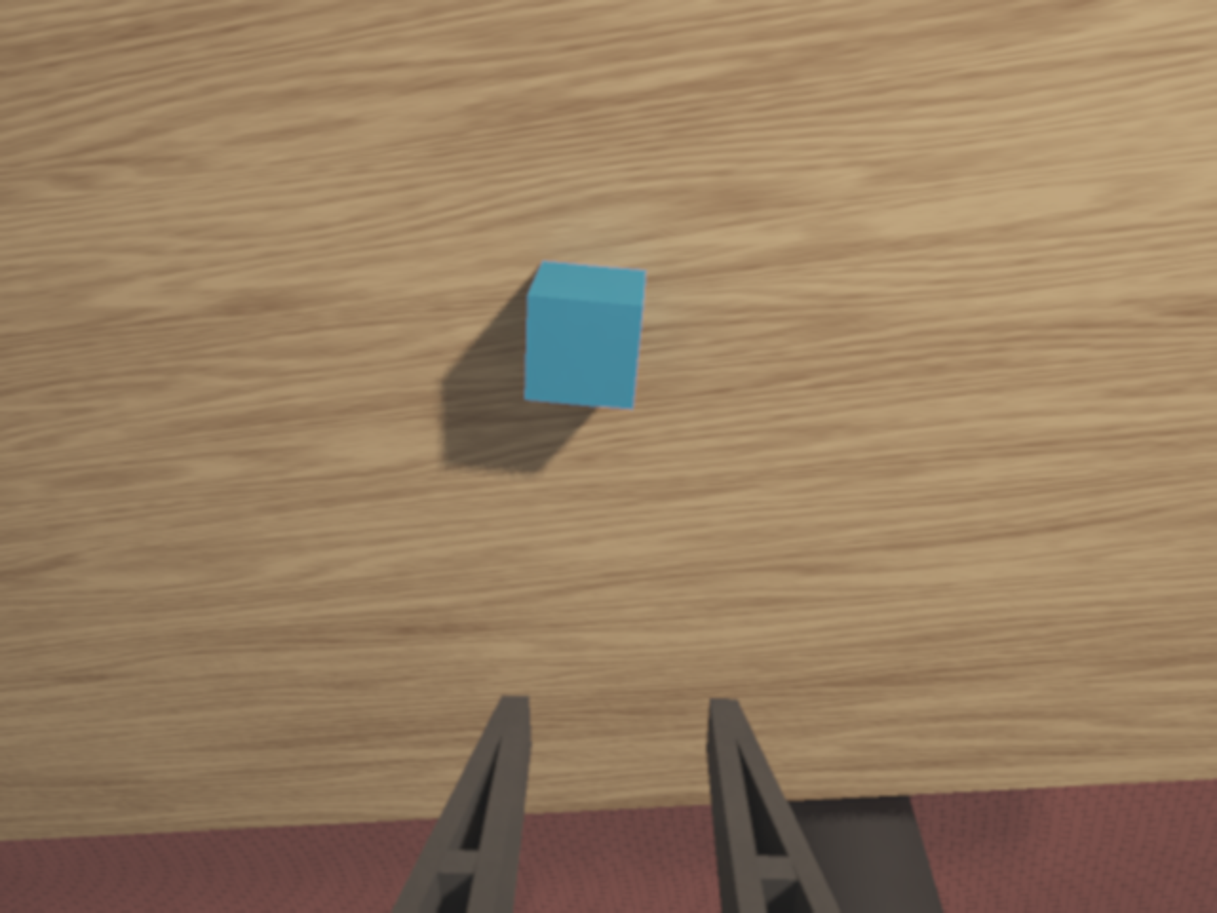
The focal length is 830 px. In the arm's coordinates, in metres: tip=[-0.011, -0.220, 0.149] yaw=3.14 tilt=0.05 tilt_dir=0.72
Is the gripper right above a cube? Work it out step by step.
Cube: pixel (584, 333)
Spot straight below the gripper: (645, 305)
Offset right in the picture ≈ -0.015 m
Offset up in the picture ≈ 0.003 m
Picture right, in the arm's axes = (cos(yaw), sin(yaw)) = (cos(3.14), sin(3.14)) = (-1.000, 0.002)
Picture up, in the arm's axes = (-sin(yaw), cos(yaw)) = (-0.002, -1.000)
Move = offset right × picture right + offset up × picture up = -0.015 × (-1.000, 0.002) + 0.003 × (-0.002, -1.000) = (0.015, -0.003) m
Goal = tip + move = (-0.011, -0.220) + (0.015, -0.003) = (0.004, -0.223) m
Distance to move = √(0.015² + (-0.003)²) = 0.015 m
Lined up (within 0.02 m)? 0.015 < 0.02, so yes
